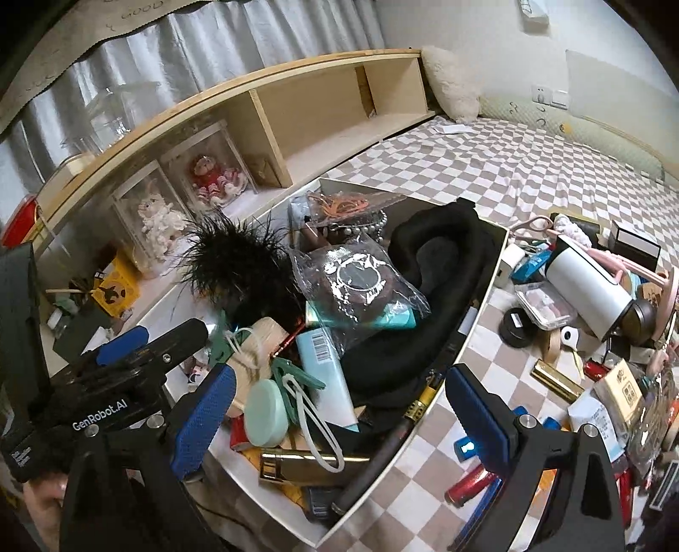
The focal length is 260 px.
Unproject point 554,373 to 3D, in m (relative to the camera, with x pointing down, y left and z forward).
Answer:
(0.089, -0.232, 0.206)

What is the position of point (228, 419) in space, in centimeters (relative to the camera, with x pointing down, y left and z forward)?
(10.8, 9.6, 18.9)

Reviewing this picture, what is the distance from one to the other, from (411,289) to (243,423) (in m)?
0.159

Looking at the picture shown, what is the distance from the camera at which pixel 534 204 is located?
40.4 centimetres

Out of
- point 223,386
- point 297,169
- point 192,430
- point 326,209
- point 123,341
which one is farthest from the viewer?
point 297,169

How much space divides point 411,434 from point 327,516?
2.89 inches

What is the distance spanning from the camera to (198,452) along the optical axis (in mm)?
67

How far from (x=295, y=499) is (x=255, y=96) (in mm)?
608

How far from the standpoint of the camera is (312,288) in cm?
17.1

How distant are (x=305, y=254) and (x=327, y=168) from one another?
1.678 feet

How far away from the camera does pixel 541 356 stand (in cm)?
23.2

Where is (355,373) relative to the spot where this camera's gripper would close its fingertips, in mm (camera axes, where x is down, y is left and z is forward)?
(16, -8, 34)

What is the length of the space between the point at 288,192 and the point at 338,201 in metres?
0.339

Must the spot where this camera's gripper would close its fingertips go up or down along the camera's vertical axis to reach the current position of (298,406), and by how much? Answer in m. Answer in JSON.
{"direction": "down", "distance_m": 0.029}

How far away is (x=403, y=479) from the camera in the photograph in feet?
0.616

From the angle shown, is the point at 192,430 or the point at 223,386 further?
the point at 223,386

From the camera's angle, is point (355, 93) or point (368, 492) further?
point (355, 93)

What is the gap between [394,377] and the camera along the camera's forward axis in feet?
0.539

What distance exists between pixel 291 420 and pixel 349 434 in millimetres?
36

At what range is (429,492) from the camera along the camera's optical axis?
0.567 feet

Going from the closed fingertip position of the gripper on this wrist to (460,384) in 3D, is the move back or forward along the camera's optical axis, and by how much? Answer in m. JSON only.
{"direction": "back", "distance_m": 0.036}

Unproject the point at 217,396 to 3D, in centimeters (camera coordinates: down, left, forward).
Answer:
(4.1, 4.9, 8.8)

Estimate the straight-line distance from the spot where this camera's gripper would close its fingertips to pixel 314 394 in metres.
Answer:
0.041

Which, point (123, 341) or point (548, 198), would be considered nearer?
point (123, 341)

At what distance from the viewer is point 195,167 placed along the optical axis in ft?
1.635

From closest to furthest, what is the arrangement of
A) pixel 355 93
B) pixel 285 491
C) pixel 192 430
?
1. pixel 192 430
2. pixel 285 491
3. pixel 355 93

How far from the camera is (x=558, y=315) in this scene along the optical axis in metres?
0.225
